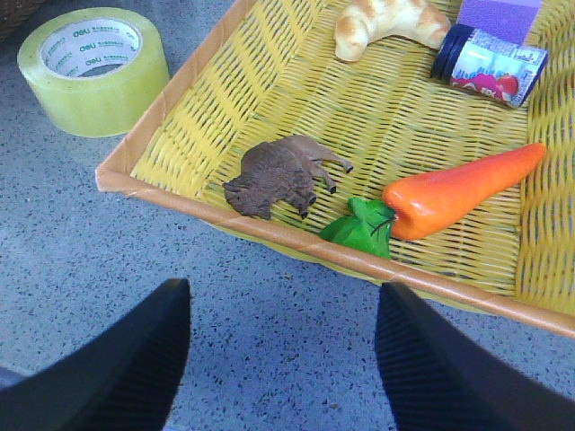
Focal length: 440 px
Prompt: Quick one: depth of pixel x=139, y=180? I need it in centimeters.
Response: The camera is separated from pixel x=139, y=180 by 24.2 centimeters.

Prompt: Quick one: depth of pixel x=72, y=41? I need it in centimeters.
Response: The camera is separated from pixel x=72, y=41 by 39.0 centimeters.

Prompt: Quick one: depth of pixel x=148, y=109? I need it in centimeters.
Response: The camera is separated from pixel x=148, y=109 by 27.3 centimeters.

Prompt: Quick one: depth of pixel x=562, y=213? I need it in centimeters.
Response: The camera is separated from pixel x=562, y=213 by 28.4 centimeters.

